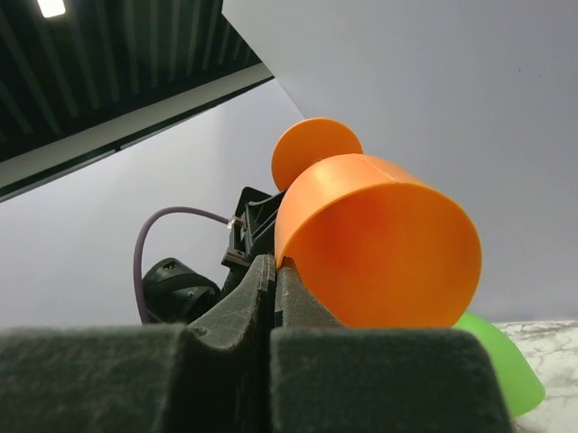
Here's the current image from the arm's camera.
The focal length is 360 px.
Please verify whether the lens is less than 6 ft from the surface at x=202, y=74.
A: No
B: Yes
A: No
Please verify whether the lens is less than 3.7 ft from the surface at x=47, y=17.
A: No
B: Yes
A: No
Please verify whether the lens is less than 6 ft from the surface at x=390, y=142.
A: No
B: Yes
B: Yes
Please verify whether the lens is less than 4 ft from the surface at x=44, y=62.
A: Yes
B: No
B: No
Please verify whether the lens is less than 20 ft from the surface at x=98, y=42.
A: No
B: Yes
B: Yes
